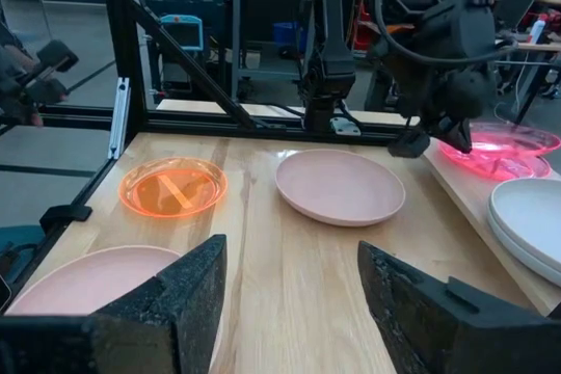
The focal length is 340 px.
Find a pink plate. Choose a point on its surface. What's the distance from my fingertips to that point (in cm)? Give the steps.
Where the fingertips would meet: at (287, 247), depth ≈ 10.9 cm
Pink plate: at (340, 187), depth ≈ 53.1 cm
Forward = object depth − fingertip depth = 53.1 − 10.9 = 42.2 cm
Right of the fingertips ≈ 12.5 cm
Down from the fingertips ≈ -2.2 cm
Total distance = √(forward² + right² + down²) = √(42.2² + 12.5² + (-2.2)²) = 44.1 cm
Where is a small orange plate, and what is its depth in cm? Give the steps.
Location: (176, 186)
Edge pixels: (119, 188), (226, 188)
Span in the image = 226 − 119 = 107 px
True span ≈ 15.6 cm
Depth = focal length × true span / span in the image = 340 × 15.6 / 107 = 49.6 cm
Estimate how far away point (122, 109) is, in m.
0.590
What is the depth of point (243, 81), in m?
3.134
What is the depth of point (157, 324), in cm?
5.5
